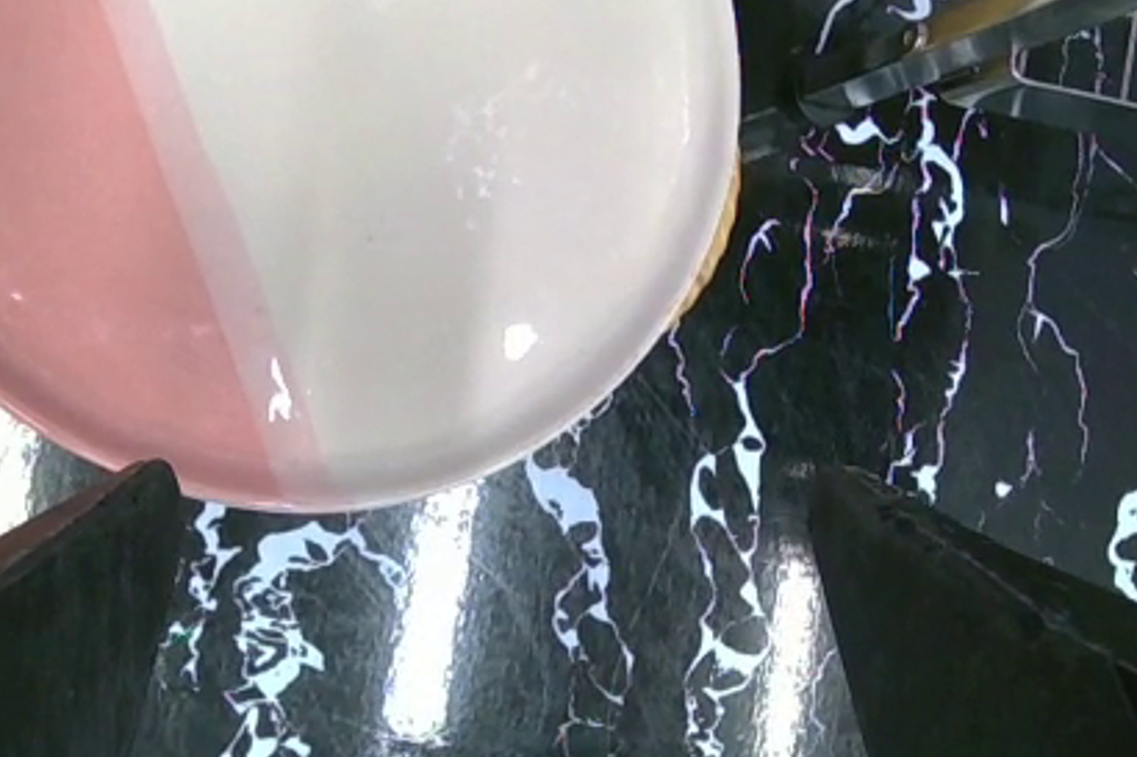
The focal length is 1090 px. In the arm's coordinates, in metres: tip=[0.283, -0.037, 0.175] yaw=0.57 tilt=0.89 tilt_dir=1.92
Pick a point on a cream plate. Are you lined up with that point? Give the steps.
Cream plate: pixel (264, 31)
Going straight down, the gripper lands at: (385, 435)
Offset right in the image ≈ -0.028 m
Offset up in the image ≈ 0.089 m
Image right, in the arm's axes = (cos(yaw), sin(yaw)) = (cos(0.57), sin(0.57)) = (0.842, 0.540)
Image up, in the arm's axes = (-sin(yaw), cos(yaw)) = (-0.540, 0.842)
Move = offset right × image right + offset up × image up = -0.028 × (0.842, 0.540) + 0.089 × (-0.540, 0.842) = (-0.072, 0.060) m
Target = tip + move = (0.283, -0.037) + (-0.072, 0.060) = (0.211, 0.023) m
Distance to move = √((-0.072)² + 0.060²) = 0.094 m
Lined up (within 0.02 m)? 0.094 ≥ 0.02, so no
